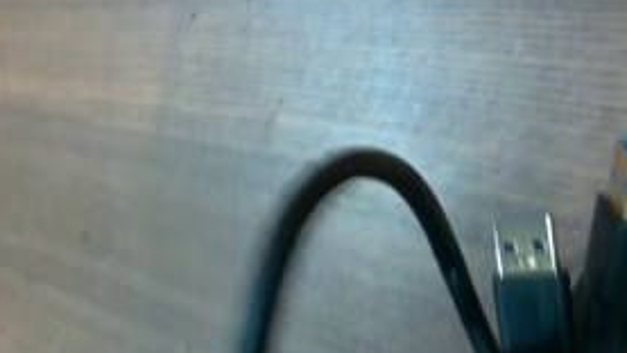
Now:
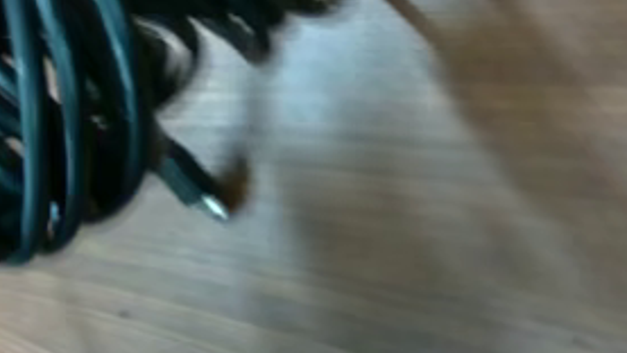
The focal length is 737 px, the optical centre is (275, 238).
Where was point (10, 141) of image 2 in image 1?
moved
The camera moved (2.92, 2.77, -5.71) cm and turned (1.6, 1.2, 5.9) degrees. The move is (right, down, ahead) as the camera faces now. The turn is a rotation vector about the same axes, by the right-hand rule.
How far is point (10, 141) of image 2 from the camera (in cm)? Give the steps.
In image 1: it moved, so can't triangulate
Estimated depth ≈ 15.9 cm
